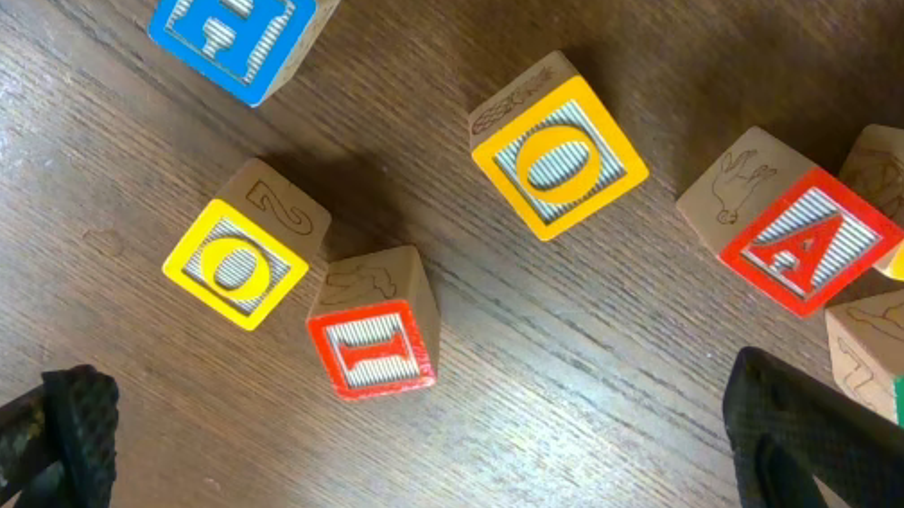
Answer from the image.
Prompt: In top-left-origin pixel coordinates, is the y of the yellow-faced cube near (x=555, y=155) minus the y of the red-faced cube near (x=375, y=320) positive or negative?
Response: Negative.

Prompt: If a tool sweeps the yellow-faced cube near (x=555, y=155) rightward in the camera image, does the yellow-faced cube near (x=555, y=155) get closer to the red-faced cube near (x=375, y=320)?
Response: No.

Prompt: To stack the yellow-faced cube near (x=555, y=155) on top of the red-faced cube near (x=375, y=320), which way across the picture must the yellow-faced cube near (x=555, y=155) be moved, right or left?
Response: Left.

